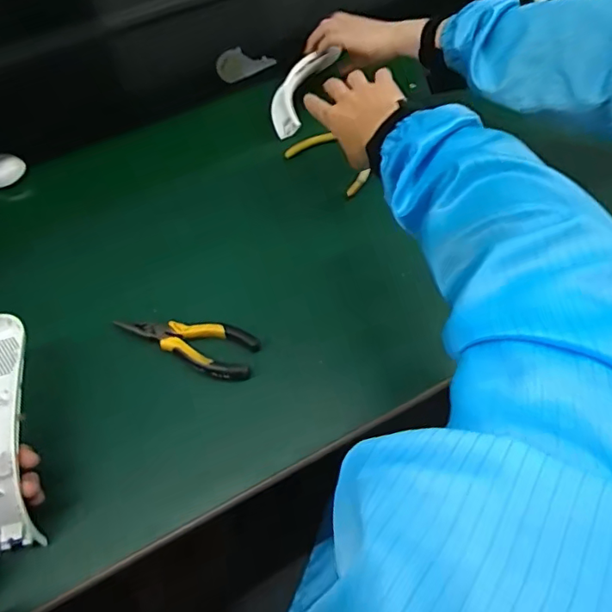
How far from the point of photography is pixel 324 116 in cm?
54.2

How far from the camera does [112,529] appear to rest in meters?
0.435

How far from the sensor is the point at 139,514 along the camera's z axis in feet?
1.449

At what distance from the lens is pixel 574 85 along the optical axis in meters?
0.520

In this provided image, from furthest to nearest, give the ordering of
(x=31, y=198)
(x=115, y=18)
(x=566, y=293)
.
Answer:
(x=115, y=18) → (x=31, y=198) → (x=566, y=293)

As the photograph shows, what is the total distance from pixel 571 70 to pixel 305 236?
324mm

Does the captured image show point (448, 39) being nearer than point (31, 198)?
Yes

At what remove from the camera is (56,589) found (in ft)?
1.341

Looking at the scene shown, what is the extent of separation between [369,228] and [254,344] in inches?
7.86

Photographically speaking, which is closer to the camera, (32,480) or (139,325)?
(32,480)

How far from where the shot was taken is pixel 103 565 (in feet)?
1.370

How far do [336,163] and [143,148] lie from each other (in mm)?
279

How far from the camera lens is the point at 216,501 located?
1.452 ft

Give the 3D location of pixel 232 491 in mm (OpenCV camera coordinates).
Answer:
(-64, 160, 447)

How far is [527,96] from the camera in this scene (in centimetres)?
54.7

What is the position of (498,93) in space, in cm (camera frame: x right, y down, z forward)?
(21.1, -23.3, 56.1)

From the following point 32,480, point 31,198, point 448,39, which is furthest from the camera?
point 31,198

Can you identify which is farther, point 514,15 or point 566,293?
point 514,15

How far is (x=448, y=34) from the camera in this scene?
59.9 centimetres

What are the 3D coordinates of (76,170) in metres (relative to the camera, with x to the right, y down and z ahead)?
(-0.320, -0.188, 0.699)

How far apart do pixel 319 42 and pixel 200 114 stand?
0.198 meters

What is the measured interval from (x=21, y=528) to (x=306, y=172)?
1.590ft

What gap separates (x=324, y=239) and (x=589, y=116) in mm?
306
